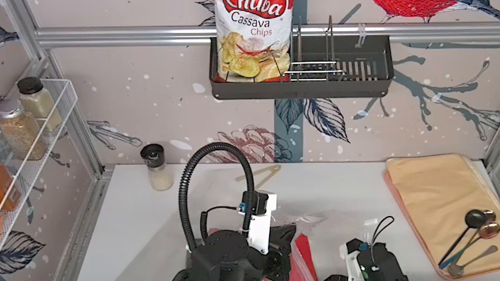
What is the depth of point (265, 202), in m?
0.609
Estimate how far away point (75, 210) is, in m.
1.184
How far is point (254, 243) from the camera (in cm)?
63.1
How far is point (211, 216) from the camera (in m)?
0.618
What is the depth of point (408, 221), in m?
1.092
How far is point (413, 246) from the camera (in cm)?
106.0
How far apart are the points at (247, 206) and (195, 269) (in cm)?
11.6
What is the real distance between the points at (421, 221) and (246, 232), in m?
0.655
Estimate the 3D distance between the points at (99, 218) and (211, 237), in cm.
70.2
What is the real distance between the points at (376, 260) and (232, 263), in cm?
29.5
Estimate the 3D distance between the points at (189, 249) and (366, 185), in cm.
77.0
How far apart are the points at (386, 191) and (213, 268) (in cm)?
78.8
